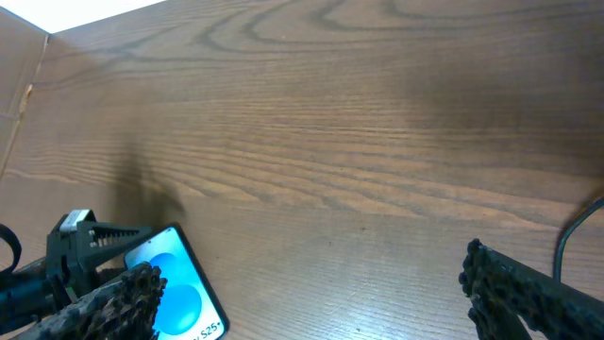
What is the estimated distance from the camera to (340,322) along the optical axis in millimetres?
298

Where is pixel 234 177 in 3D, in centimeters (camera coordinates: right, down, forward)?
(-8.3, 1.1, 39.5)

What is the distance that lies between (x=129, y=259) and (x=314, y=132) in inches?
11.93

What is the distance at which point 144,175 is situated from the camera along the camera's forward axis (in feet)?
1.534

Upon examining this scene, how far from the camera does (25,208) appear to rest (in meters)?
0.592

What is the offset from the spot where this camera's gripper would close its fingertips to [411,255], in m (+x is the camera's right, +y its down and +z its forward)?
(0.106, 0.047, 0.191)

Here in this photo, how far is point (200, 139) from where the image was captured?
1.432ft

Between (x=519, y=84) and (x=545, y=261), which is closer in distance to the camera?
(x=545, y=261)

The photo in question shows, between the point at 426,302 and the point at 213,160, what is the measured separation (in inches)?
11.86

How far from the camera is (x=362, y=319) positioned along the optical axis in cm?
29.0

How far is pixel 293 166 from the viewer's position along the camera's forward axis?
1.188 feet

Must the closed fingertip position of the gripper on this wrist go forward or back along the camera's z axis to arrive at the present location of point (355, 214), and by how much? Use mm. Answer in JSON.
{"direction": "forward", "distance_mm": 223}

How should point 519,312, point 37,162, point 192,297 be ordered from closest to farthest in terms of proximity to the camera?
point 519,312 → point 192,297 → point 37,162

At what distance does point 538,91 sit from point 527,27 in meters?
0.067

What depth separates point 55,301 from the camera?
0.308 m

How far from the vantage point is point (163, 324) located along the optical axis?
353 millimetres

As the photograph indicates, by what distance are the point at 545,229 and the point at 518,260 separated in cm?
3.4

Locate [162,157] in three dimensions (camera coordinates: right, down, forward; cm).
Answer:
(-20.5, -1.7, 46.0)

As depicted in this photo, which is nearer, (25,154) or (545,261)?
(545,261)

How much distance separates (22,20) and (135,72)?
0.405m

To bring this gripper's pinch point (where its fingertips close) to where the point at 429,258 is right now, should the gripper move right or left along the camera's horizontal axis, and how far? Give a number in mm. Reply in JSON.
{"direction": "right", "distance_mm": 120}

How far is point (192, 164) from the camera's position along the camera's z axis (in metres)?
0.430

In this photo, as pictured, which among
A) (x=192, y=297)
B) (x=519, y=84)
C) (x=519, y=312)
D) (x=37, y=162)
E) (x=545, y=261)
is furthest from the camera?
(x=37, y=162)

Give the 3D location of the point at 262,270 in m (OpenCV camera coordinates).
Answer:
(-0.041, 0.116, 0.347)

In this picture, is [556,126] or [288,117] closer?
[556,126]

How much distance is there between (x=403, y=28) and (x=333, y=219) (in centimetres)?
22.8

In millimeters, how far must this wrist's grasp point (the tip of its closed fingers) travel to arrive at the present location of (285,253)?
253
